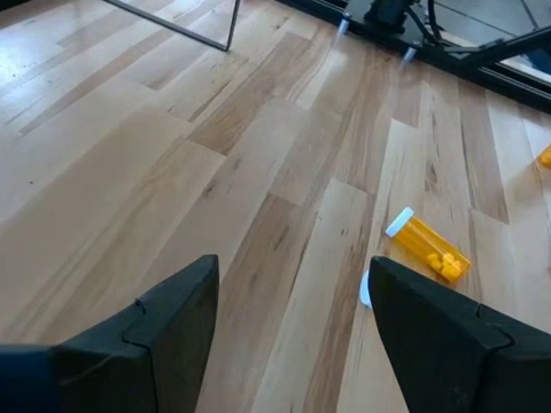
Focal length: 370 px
quick q: the orange bottle at pixel (428, 243) under 20cm from the cam? Yes or no?
no
What's the length of the vector from the spot at pixel (470, 280) to the orange bottle at pixel (428, 243), in cm?
Best guess: 5cm.
What's the z-distance of the spot at pixel (63, 303) from the camera, in cm?
Roughly 20cm.
How much distance lies between the spot at pixel (53, 79) and the spot at pixel (525, 329), point to point, in cm?
Around 37cm, point to point.
The spot at pixel (85, 61) and the spot at pixel (327, 355): which of them is farther from the lens?
The spot at pixel (85, 61).
